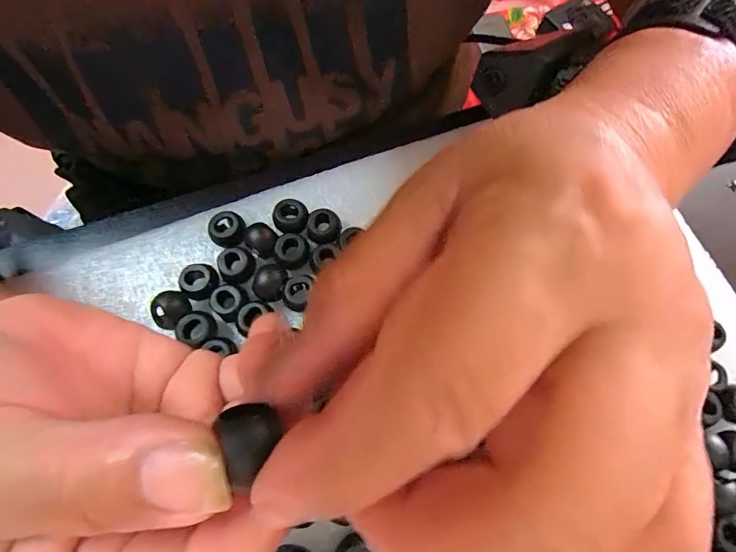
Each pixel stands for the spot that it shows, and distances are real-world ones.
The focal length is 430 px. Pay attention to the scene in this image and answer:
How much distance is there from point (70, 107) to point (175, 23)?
0.066 m

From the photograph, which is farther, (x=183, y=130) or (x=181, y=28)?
(x=183, y=130)

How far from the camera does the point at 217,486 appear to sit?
0.082 m

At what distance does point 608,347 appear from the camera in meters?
0.066

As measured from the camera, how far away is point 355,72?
22.0 centimetres

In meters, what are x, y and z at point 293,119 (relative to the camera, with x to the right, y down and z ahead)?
(-0.040, -0.085, 0.233)

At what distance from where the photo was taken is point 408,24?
20.7 cm

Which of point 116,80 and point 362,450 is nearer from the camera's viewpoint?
point 362,450

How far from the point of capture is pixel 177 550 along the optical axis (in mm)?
100

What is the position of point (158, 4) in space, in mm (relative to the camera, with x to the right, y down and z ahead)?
(-91, -117, 186)

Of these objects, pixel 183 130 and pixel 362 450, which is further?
pixel 183 130

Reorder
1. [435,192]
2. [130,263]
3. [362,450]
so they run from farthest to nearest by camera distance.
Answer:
1. [130,263]
2. [435,192]
3. [362,450]

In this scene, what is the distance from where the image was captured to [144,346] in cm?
14.7

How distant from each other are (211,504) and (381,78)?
21.2cm

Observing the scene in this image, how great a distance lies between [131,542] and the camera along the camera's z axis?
0.102 meters

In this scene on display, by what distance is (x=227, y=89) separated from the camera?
217 mm

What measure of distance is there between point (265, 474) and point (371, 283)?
1.63 inches

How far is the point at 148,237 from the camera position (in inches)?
8.59

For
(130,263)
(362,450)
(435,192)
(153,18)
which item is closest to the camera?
(362,450)

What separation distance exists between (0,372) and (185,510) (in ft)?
0.204

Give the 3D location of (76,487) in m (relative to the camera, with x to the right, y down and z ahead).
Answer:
(-0.056, 0.040, 0.082)

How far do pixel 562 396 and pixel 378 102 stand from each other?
0.212 m
